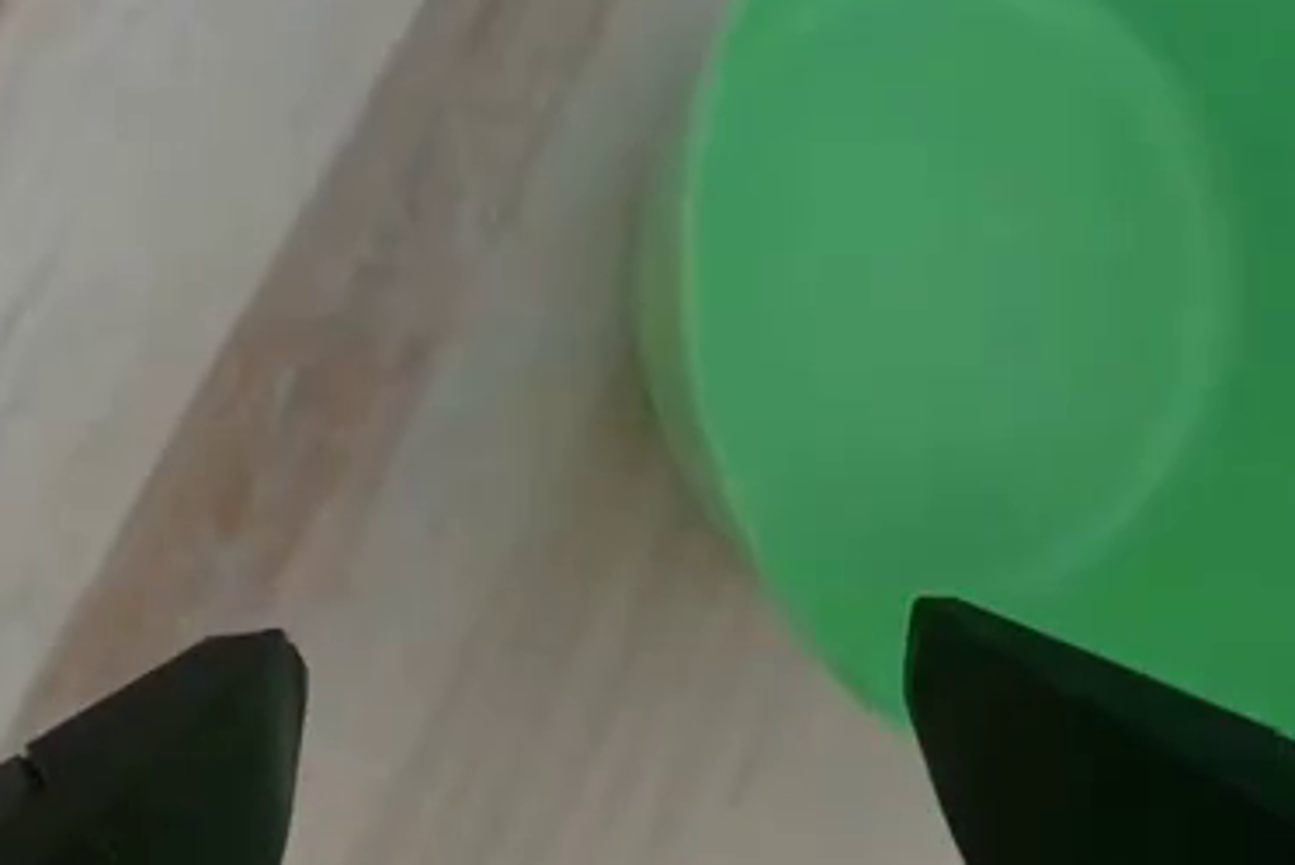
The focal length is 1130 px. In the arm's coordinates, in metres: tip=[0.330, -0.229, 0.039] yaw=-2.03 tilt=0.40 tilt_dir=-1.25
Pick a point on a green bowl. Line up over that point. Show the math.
Green bowl: pixel (1119, 300)
Where the gripper would land: (478, 567)
Gap right in the image ≈ 0.097 m
Gap up in the image ≈ 0.036 m
Image right, in the arm's axes = (cos(yaw), sin(yaw)) = (cos(-2.03), sin(-2.03)) = (-0.443, -0.896)
Image up, in the arm's axes = (-sin(yaw), cos(yaw)) = (0.896, -0.443)
Move = gap right × image right + gap up × image up = 0.097 × (-0.443, -0.896) + 0.036 × (0.896, -0.443) = (-0.011, -0.103) m
Target = tip + move = (0.330, -0.229) + (-0.011, -0.103) = (0.319, -0.332) m
Distance to move = √((-0.011)² + (-0.103)²) = 0.104 m
Lined up before the move (within 0.02 m)? 0.104 ≥ 0.02, so no
